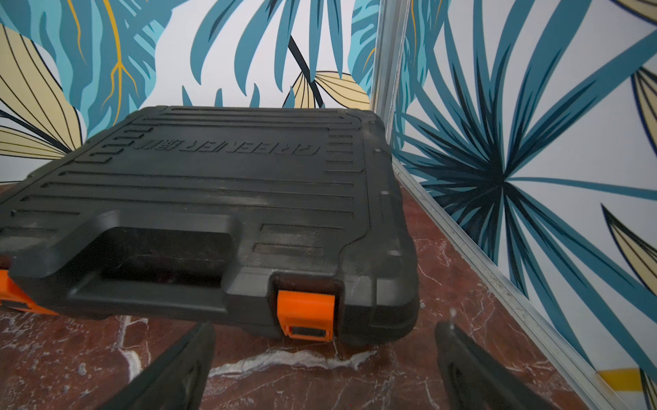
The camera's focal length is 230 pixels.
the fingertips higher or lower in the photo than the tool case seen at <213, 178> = lower
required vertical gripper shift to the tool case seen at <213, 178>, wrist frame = up by 0.9 cm
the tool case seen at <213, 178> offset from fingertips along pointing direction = 13.9 cm
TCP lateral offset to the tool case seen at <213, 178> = left by 10.5 cm
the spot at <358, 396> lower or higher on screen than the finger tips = lower
